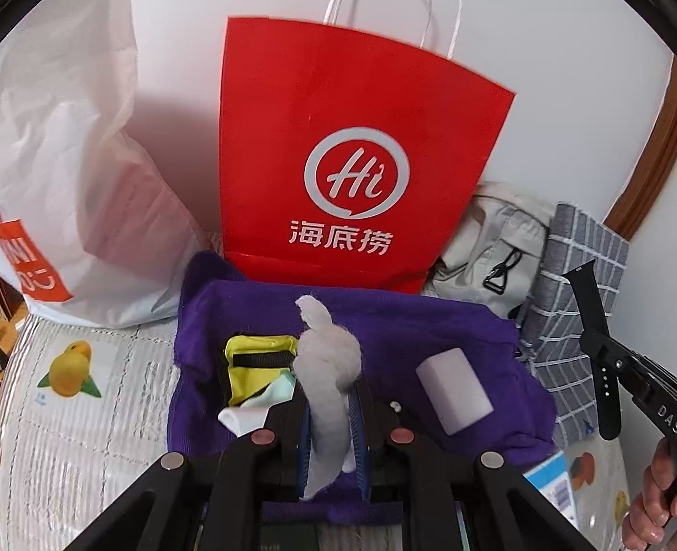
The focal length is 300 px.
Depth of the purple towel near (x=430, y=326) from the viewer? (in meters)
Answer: Approximately 0.333 m
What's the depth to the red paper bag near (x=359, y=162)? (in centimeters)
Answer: Approximately 22.3 cm
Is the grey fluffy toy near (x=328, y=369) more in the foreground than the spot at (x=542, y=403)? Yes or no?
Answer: Yes
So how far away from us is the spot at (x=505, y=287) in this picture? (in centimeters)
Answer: Approximately 33.1 cm
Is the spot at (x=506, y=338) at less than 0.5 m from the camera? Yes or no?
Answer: Yes
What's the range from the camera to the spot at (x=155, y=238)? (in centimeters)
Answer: Approximately 21.1 cm
